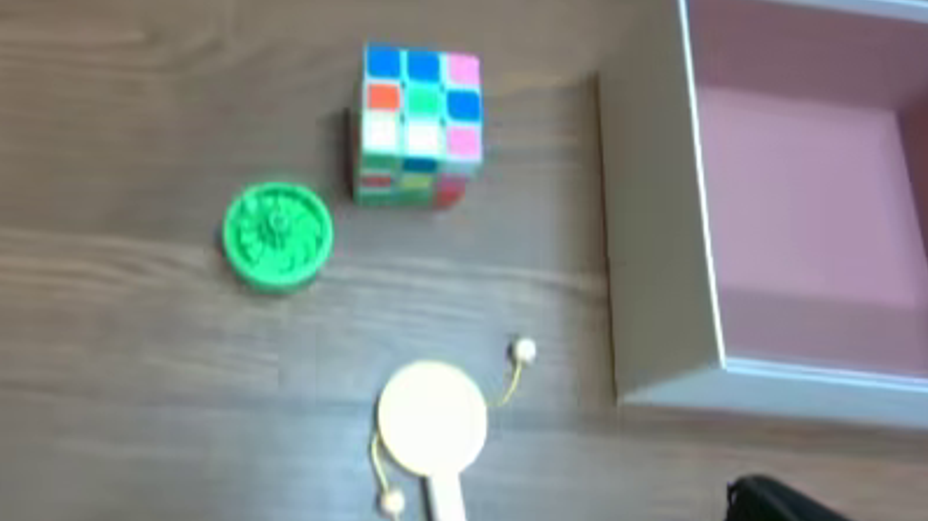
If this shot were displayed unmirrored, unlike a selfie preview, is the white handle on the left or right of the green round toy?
right
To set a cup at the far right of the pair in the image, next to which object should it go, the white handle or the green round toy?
the white handle
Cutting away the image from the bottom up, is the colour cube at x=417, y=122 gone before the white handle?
no
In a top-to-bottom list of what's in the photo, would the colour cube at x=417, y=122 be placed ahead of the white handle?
yes
